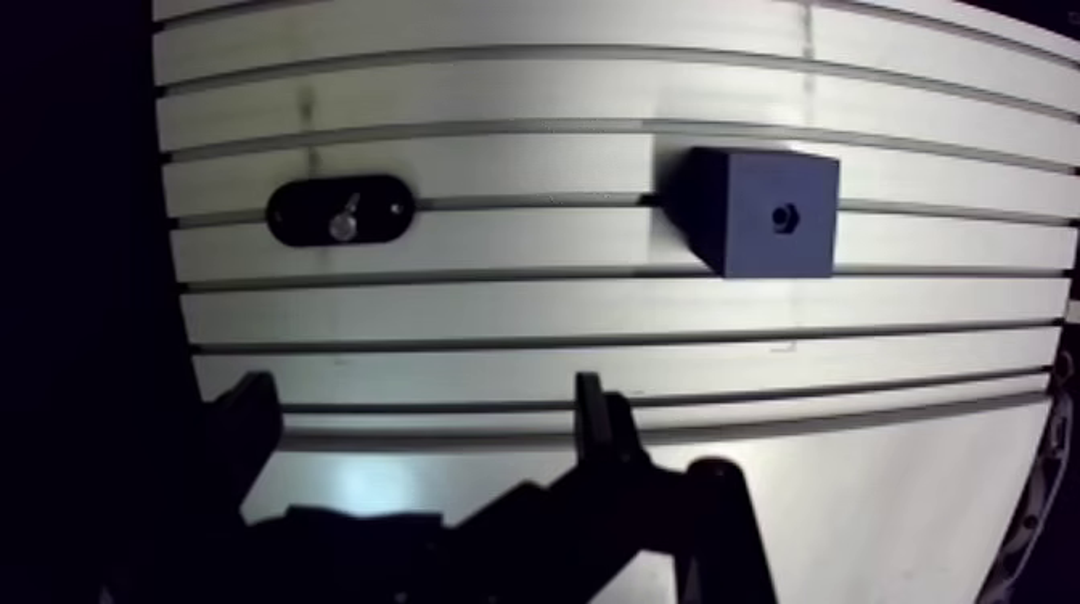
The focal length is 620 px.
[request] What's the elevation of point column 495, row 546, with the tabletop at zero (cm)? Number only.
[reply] 33.1
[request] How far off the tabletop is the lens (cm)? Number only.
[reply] 40.8
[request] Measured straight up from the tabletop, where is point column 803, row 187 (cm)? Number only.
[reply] 7.0
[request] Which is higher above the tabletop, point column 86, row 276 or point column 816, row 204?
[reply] point column 86, row 276
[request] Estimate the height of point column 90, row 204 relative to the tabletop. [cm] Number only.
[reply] 8.1
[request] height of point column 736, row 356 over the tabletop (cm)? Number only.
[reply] 0.0
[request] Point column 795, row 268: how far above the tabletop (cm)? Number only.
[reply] 7.0
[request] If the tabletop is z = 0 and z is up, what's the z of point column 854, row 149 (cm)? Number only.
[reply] 0.0
